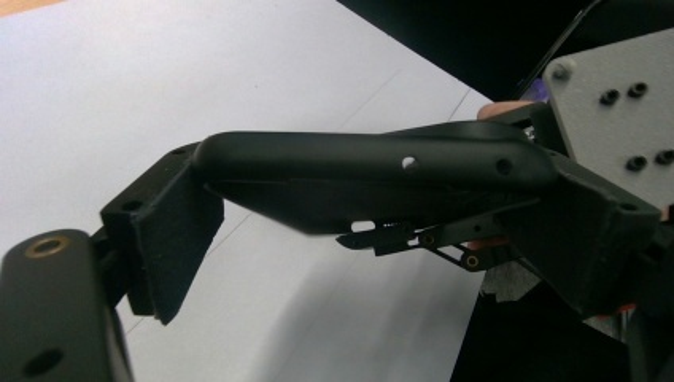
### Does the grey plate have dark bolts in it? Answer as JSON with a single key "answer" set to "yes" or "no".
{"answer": "yes"}

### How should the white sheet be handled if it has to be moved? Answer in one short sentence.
Hold it lightly by an edge and slide it slowly so it doesn't crease or catch on the black parts.

### quick check: point (x=623, y=120) or the long black bar near (x=374, y=171) closer to cam?
long black bar near (x=374, y=171)

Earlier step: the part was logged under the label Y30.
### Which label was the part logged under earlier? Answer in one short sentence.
The part was logged under the label Y30.

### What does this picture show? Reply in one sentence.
A black, jointed mechanical part stretches across the view above a white sheet, with a grey plate held by dark bolts at the upper right.

